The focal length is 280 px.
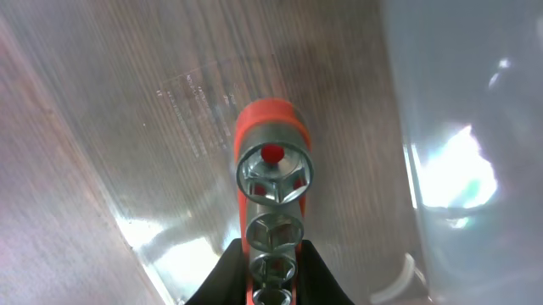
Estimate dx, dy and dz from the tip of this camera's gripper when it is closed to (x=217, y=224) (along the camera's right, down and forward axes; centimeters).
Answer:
(-2.9, 0.6, 6.1)

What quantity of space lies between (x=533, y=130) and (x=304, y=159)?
127 mm

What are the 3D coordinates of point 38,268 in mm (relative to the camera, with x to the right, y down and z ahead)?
(-150, 76, 178)

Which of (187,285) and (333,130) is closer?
(333,130)

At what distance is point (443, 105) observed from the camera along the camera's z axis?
12.6 centimetres

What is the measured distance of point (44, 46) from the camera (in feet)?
0.420

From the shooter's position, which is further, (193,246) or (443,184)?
(193,246)

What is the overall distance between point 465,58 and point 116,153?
0.173 meters

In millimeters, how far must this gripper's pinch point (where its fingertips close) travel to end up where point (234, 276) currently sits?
30

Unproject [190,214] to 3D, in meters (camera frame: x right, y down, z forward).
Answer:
(-0.044, 0.036, 0.155)

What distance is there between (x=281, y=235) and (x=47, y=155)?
0.144m

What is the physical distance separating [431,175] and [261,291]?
107 millimetres

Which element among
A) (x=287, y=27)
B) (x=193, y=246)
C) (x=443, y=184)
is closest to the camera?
(x=287, y=27)

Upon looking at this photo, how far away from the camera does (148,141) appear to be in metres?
0.141

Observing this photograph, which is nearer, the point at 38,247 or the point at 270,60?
the point at 270,60

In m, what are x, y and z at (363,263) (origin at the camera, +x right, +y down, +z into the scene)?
(0.055, 0.065, 0.159)

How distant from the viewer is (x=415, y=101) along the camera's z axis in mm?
126

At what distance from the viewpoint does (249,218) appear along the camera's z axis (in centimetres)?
7.9

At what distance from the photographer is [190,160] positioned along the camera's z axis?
0.143 m

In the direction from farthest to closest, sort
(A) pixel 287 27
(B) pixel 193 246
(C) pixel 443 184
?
(B) pixel 193 246 → (C) pixel 443 184 → (A) pixel 287 27

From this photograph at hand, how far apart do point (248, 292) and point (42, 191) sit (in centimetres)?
14.6

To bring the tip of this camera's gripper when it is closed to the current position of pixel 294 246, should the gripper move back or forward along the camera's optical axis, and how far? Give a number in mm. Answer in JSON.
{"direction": "back", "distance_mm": 18}

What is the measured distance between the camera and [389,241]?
153 mm

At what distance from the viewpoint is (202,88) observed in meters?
0.130

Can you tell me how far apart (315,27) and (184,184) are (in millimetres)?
101

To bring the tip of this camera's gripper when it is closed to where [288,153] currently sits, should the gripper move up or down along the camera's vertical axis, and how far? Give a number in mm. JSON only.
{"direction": "up", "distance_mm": 34}

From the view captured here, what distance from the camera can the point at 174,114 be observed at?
13.5 centimetres
